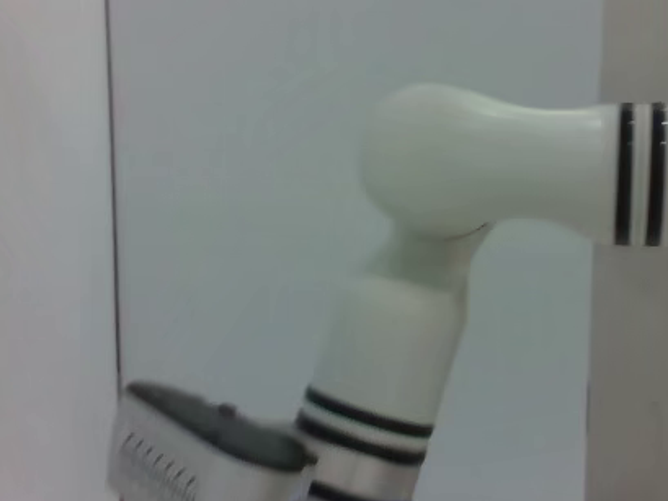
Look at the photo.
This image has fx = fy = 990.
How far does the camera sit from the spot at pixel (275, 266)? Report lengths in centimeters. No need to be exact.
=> Around 80 centimeters
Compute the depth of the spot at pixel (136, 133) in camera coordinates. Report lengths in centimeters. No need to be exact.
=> Around 80 centimeters
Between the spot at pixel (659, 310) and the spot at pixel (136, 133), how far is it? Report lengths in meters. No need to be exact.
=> Around 1.18 meters
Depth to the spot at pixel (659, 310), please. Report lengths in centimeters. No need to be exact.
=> Around 171 centimeters
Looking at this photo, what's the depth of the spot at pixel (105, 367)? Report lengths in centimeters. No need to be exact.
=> Around 80 centimeters
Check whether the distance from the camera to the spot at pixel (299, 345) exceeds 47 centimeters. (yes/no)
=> Yes
